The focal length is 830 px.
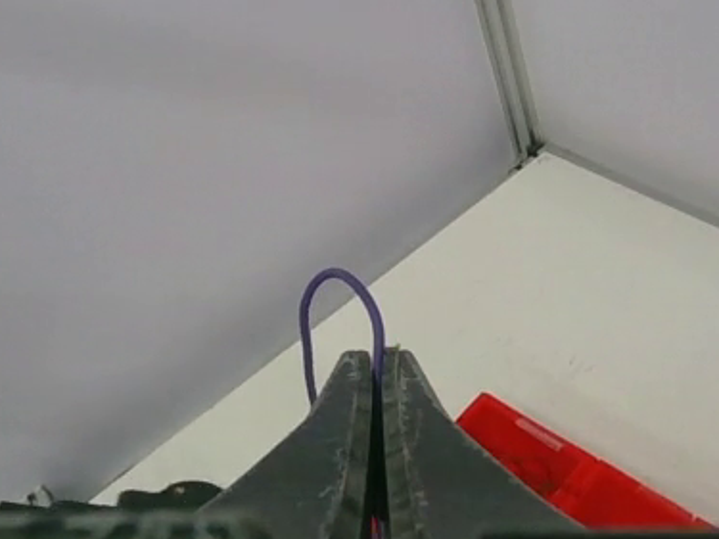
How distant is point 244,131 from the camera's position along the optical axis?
85.5 centimetres

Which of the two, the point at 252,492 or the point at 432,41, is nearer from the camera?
the point at 252,492

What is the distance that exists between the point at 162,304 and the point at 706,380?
549 mm

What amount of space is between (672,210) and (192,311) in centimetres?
54.1

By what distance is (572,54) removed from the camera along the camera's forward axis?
91.5 cm

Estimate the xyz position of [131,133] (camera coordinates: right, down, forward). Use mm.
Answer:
(-215, -129, 787)

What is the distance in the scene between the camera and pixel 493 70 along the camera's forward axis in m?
1.018

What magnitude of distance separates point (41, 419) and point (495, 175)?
2.063 feet

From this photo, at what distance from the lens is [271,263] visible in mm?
947

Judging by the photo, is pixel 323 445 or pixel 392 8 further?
pixel 392 8

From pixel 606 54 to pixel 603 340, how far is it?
0.304 metres

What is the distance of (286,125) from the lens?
880mm

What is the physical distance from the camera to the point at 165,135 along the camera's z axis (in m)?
0.807

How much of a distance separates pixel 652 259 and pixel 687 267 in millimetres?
37

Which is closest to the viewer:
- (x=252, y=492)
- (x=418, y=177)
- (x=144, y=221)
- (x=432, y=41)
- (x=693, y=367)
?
(x=252, y=492)

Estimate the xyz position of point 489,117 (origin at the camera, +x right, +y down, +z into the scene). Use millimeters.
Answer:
(167, -193, 1052)

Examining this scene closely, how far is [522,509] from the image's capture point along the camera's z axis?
7.7cm

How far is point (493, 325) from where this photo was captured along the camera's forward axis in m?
0.871

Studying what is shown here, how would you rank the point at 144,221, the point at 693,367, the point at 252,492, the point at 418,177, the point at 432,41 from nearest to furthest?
the point at 252,492 → the point at 693,367 → the point at 144,221 → the point at 432,41 → the point at 418,177

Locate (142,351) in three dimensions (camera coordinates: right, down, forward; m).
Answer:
(-0.232, 0.089, 0.899)

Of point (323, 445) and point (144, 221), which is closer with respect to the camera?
point (323, 445)

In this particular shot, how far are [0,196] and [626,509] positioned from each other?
0.587 m

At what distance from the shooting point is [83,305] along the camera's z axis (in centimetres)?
83.7
